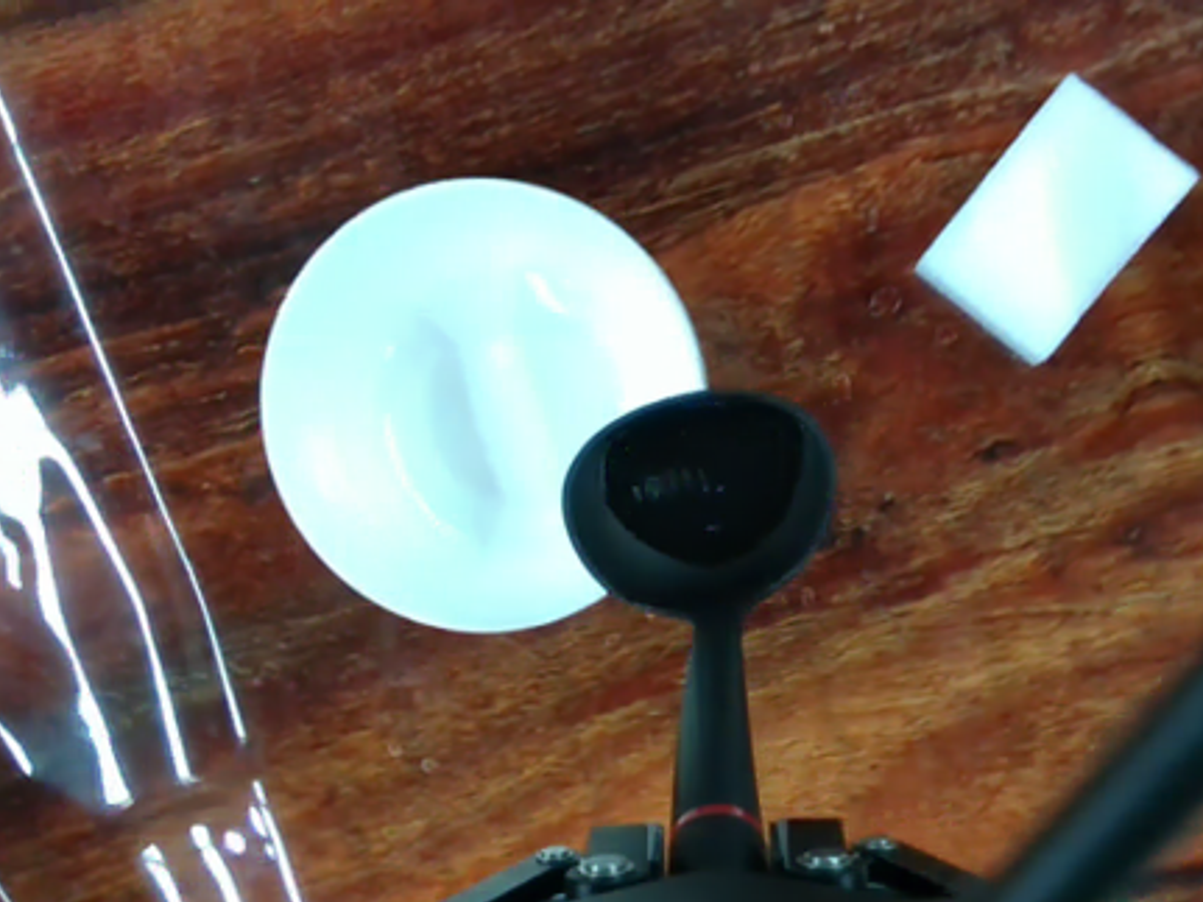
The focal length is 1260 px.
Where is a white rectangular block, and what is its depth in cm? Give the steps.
Location: (1084, 185)
Endpoints: (977, 320), (1135, 124)
Size in pixels = sqrt((1135 - 977)^2 + (320 - 124)^2) = 252 px
Real size ≈ 10.3 cm
Distance from the camera = focal length * real size / size in pixels = 1260 * 10.3 / 252 = 51.5 cm
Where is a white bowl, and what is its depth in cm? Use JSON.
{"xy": [481, 325], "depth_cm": 58.0}
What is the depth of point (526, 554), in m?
0.577
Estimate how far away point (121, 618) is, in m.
0.618
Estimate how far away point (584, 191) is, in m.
0.583
